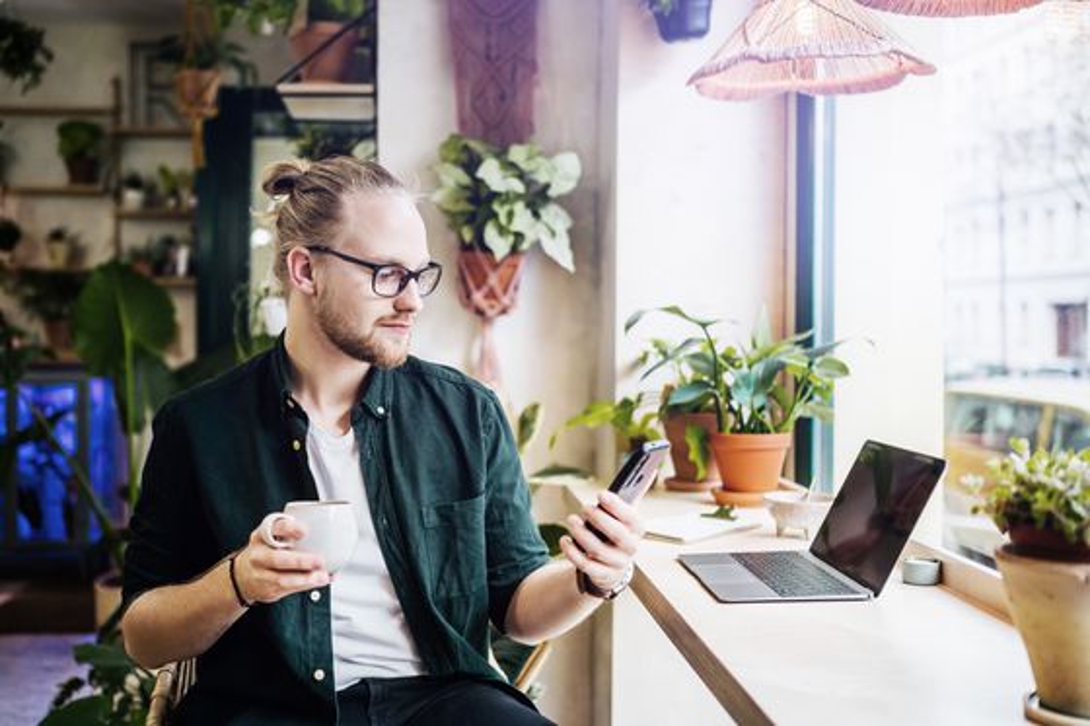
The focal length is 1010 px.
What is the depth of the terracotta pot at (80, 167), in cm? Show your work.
Edge pixels: (64, 164), (101, 164)
Real size ≈ 19.4 cm
Size in the image = 101 - 64 = 37 px
Distance = focal length × real size / size in the image = 1010 × 19.4 / 37 = 529.6 cm
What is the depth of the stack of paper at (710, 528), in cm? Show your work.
Edge pixels: (646, 525), (759, 525)
Real size ≈ 22.9 cm
Size in the image = 759 - 646 = 113 px
Distance = focal length × real size / size in the image = 1010 × 22.9 / 113 = 204.7 cm
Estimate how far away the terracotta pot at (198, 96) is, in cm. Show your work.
Edge pixels: (198, 68), (198, 119)
Real size ≈ 19.1 cm
Size in the image = 119 - 68 = 51 px
Distance = focal length × real size / size in the image = 1010 × 19.1 / 51 = 378.3 cm
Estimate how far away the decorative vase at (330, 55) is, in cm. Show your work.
Edge pixels: (290, 38), (358, 38)
Real size ≈ 19.7 cm
Size in the image = 358 - 290 = 68 px
Distance = focal length × real size / size in the image = 1010 × 19.7 / 68 = 292.6 cm
